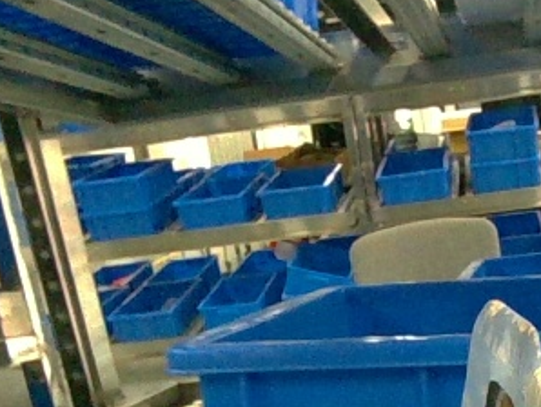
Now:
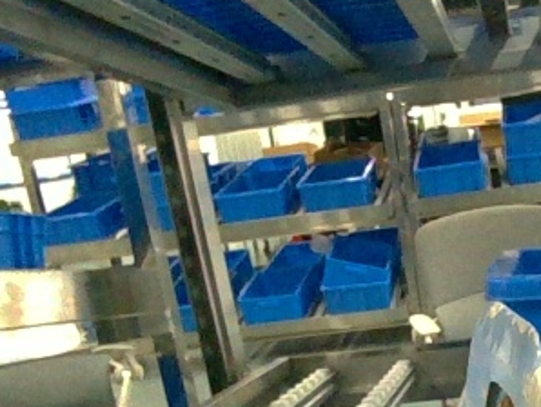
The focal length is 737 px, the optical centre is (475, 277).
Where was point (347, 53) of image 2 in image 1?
[213, 69]
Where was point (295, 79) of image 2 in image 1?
[171, 95]
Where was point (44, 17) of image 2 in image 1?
out of view
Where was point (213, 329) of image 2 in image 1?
[79, 356]
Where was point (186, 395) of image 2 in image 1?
out of view
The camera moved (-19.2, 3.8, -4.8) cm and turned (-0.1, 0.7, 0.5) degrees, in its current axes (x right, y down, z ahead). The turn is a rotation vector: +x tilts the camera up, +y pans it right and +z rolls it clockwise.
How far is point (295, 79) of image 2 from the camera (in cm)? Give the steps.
Match in image 1: (171, 95)
Lens distortion: small
Without the rotation = (171, 95) rotated by (0.1, -0.7, -0.5) degrees = (159, 95)
Parallax in x = 159 − 295 = -136 px
Pixels from centre = 159 − 475 = -316 px
Depth = (focal length × move right − pixels from centre × move ahead) ÷ parallax = (737 × (-19.2) − (-316) × (-4.8)) ÷ (-136) = (-14150.4 − 1516.8) ÷ (-136) = -15667.2 ÷ (-136) = 115.2 cm
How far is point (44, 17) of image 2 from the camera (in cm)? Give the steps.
Match in image 1: out of view, so can't triangulate
Depth by eye ≈ 70.4 cm
